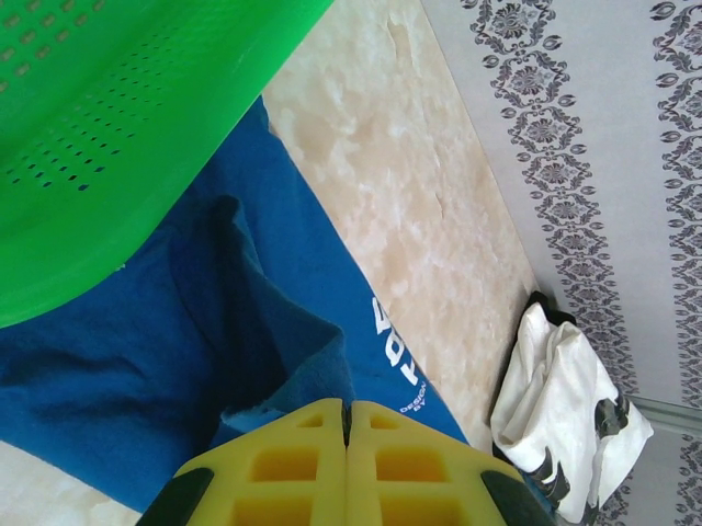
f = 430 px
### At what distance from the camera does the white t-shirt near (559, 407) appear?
Estimated at 52.2 cm.

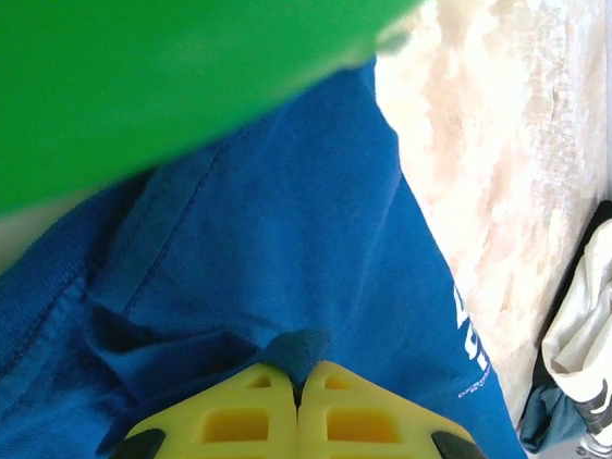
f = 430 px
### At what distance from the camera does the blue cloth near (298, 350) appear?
Estimated at 8.7 cm.

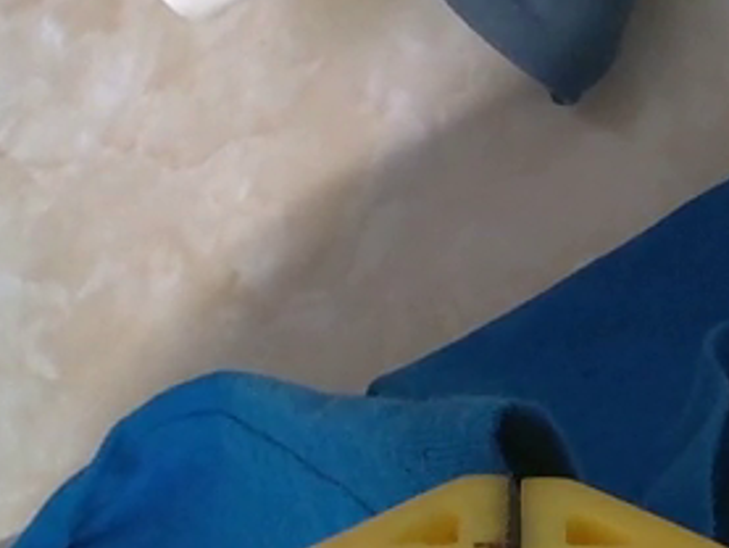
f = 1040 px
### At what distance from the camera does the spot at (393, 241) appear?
Estimated at 33.0 cm.

